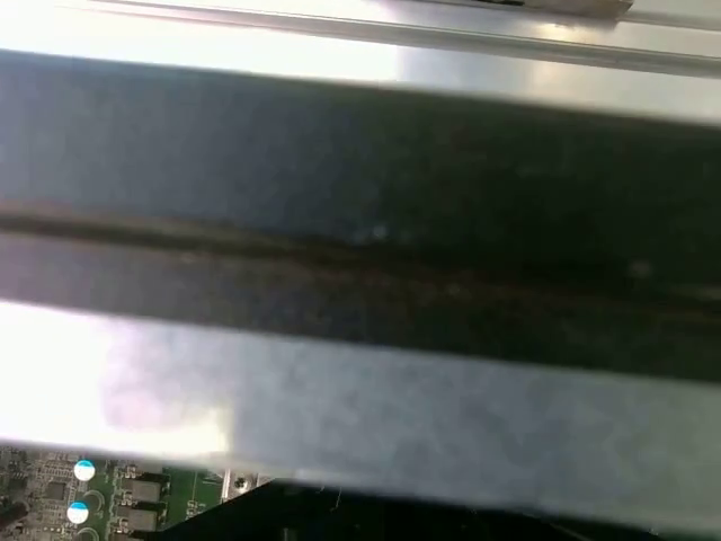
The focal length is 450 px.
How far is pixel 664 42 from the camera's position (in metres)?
0.200

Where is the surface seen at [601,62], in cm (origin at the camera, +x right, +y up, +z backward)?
(11.0, 9.7, -20.0)

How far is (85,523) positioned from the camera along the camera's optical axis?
0.168 metres

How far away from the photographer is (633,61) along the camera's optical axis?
0.655 feet

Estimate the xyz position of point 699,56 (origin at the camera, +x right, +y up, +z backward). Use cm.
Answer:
(15.3, 9.9, -19.8)

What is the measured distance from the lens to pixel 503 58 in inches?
7.94

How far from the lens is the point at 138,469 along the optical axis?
16.8 cm

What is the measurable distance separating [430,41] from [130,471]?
0.221 meters

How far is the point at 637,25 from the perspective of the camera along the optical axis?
0.201 meters

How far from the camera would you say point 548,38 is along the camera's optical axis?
0.202 m

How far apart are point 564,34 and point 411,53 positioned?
7.1 centimetres

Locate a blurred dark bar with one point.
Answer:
(362, 224)

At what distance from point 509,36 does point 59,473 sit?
0.865 feet

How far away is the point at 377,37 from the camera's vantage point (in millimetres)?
204
